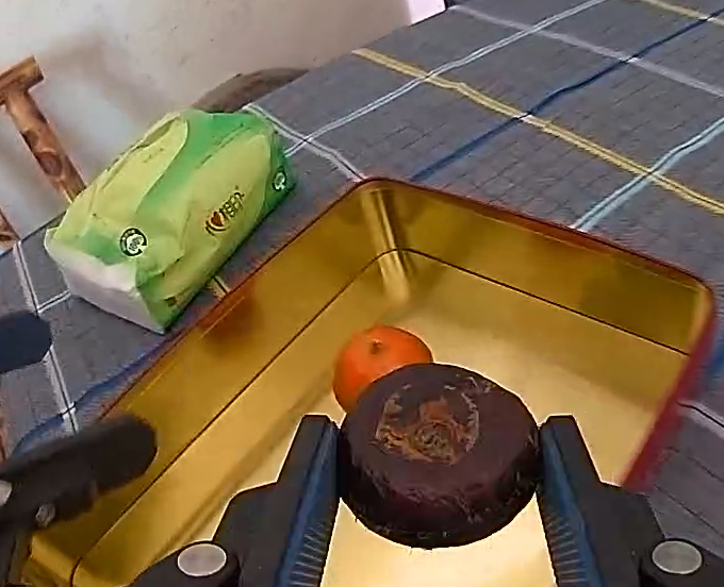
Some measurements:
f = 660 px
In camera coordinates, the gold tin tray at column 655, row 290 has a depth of 23.5 centimeters.
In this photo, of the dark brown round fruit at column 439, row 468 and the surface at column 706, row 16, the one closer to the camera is the dark brown round fruit at column 439, row 468.
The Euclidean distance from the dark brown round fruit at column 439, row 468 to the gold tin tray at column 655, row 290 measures 16.5 centimeters.
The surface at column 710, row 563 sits 7.3 centimeters from the camera.
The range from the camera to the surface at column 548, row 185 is 35.1 centimeters.
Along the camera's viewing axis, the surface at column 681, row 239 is 29.5 centimeters out.
